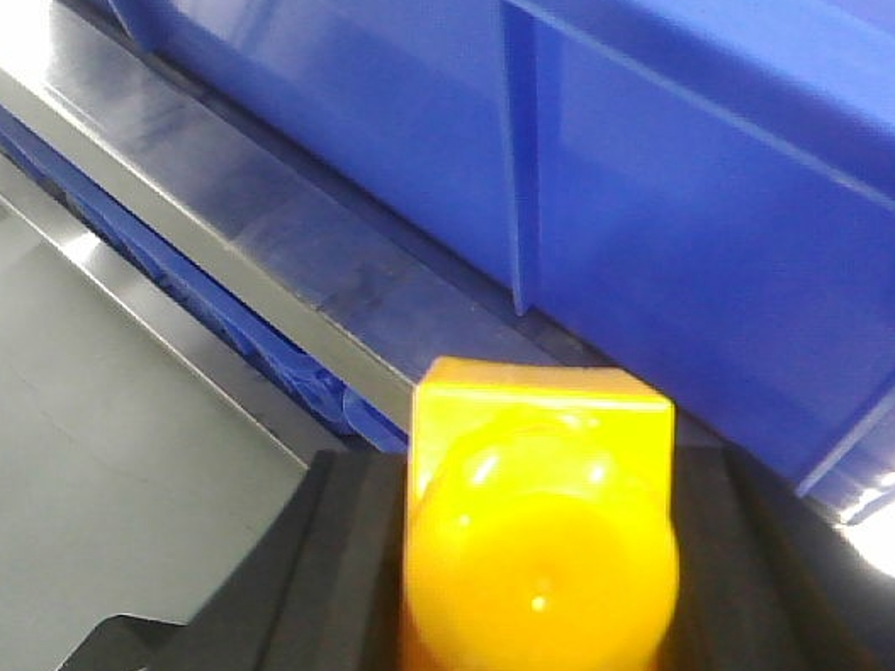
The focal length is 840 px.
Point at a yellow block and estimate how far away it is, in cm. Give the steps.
Pixel: (540, 569)
Edge pixels: (405, 539), (674, 552)
Size in the image = √((674 - 405)² + (552 - 539)²) = 269 px
Real size ≈ 2.7 cm
Depth = focal length · real size / size in the image = 840 · 2.7 / 269 = 8.4 cm
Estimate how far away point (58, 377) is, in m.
1.224
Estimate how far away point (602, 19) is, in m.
0.142
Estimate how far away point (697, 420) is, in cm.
26.2
